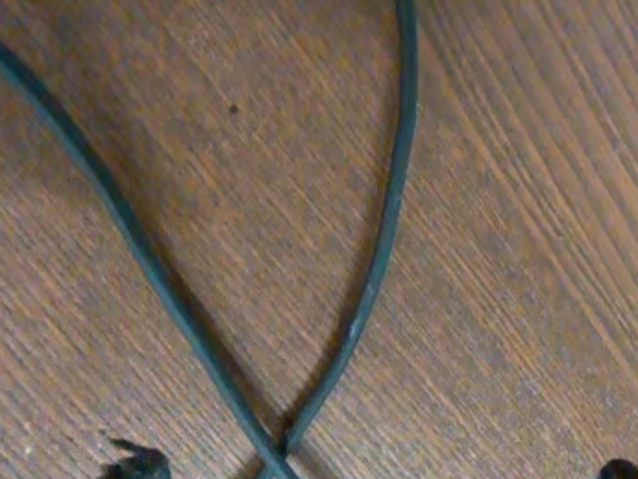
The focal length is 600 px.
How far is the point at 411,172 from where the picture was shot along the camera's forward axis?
0.453 feet

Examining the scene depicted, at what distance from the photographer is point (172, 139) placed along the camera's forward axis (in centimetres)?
12.8

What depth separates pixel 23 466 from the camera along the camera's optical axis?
130 millimetres

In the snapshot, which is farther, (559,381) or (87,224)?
(559,381)

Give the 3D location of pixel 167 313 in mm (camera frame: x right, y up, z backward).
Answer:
(-32, -16, -132)

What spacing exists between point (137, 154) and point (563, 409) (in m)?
0.122

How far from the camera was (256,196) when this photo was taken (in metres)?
0.133

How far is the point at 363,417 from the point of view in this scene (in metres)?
0.143

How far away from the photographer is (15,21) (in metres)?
0.121

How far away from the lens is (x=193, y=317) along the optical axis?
132 millimetres

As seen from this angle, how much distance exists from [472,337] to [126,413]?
8.1 centimetres

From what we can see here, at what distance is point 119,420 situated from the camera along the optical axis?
13.2 centimetres

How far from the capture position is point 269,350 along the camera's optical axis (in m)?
0.137

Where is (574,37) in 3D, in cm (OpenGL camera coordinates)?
(6.2, 4.9, -14.2)

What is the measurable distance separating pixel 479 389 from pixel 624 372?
0.146ft

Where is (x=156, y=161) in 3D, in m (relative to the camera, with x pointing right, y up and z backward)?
(-0.032, 0.016, -0.128)

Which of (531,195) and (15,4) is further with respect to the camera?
(531,195)

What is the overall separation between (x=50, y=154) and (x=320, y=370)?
0.234 ft

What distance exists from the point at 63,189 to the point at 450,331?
0.295ft

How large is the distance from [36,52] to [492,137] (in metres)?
0.097
